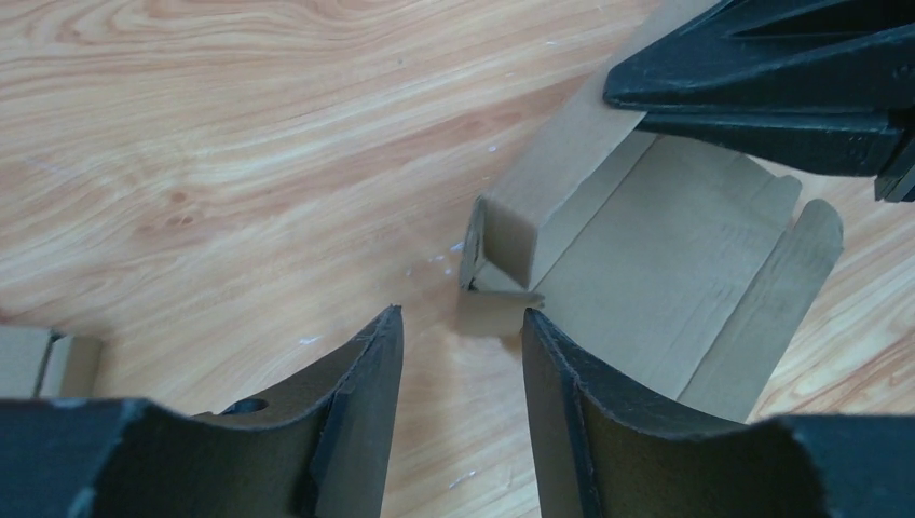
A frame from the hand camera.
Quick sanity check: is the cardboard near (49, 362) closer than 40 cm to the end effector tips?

Yes

